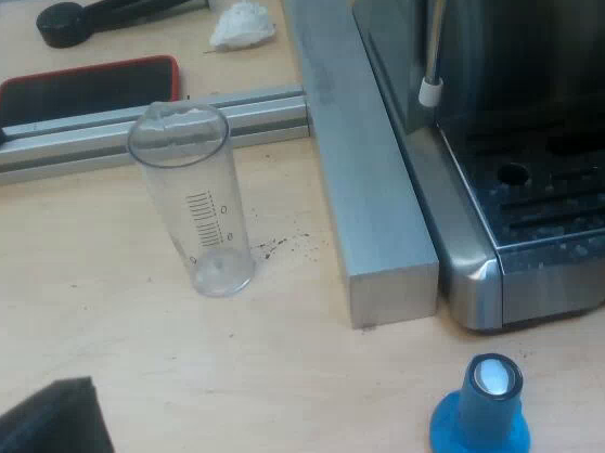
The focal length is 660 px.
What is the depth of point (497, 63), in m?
0.402
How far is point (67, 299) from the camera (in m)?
0.420
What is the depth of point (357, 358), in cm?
38.1
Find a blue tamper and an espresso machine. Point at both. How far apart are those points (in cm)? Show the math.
Blue tamper: at (479, 424), depth ≈ 30.2 cm
Espresso machine: at (554, 206), depth ≈ 37.4 cm
Difference in the image plane ≈ 12.1 cm
Depth difference = 37.4 - 30.2 = 7.2 cm
Distance = sqrt(difference in the image plane^2 + depth difference^2) = sqrt(12.1^2 + 7.2^2) = 14.1 cm
